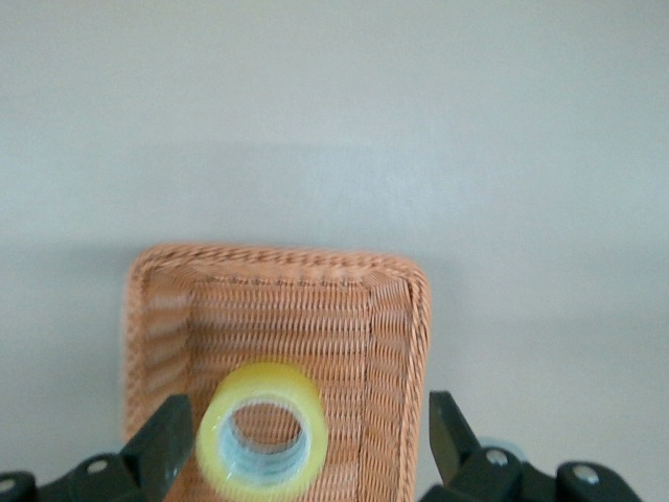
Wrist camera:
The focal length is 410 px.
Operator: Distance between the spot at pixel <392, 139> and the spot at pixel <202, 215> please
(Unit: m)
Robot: 0.187
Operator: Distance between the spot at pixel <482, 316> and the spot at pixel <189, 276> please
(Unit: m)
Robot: 0.279
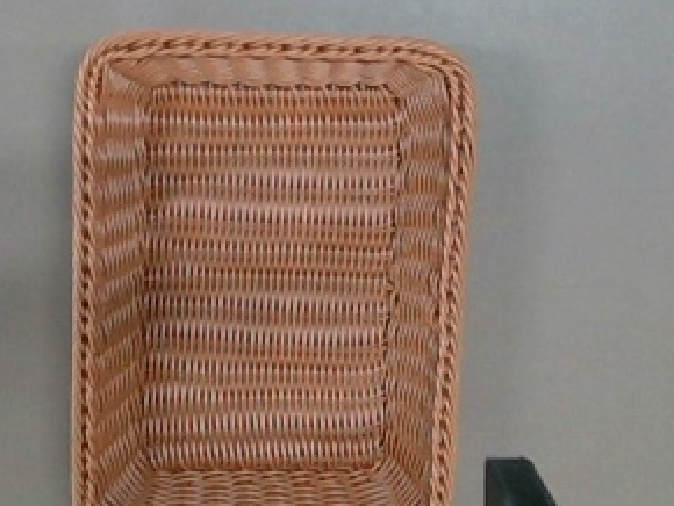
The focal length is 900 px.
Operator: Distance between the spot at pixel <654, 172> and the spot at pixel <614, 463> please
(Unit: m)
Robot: 0.208
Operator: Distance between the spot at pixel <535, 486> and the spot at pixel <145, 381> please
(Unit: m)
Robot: 0.529
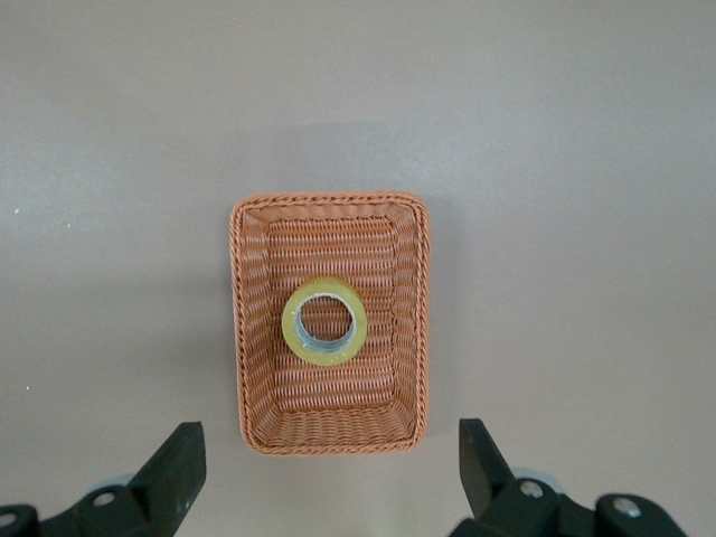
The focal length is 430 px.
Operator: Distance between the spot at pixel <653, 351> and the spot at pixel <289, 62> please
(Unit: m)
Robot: 0.645
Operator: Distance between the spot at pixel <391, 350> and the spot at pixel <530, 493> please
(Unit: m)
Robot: 0.518
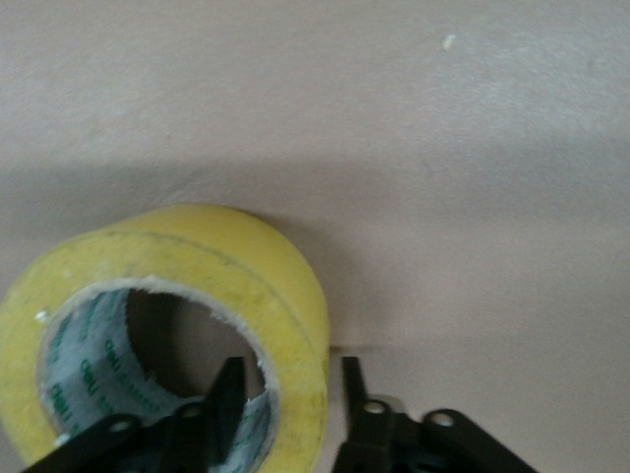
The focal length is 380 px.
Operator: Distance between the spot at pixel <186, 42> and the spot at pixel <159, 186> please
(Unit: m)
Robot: 0.054
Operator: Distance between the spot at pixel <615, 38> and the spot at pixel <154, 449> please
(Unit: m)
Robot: 0.192
